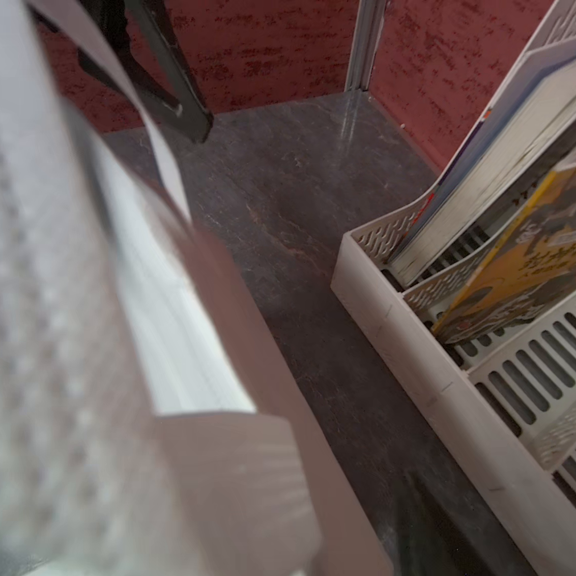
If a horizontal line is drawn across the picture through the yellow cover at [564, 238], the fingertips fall below it.
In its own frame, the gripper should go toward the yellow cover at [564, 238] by 185 mm to the right and 14 mm up.
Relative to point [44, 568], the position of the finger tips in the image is higher.
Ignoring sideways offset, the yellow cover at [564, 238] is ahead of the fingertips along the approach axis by 179 mm.
